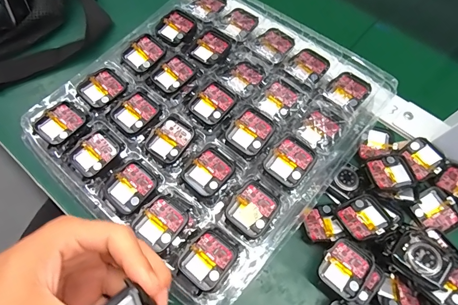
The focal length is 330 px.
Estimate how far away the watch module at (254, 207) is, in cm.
28.7
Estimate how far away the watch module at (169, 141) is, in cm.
31.4
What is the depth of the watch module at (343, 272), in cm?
27.9
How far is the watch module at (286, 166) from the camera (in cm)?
30.1
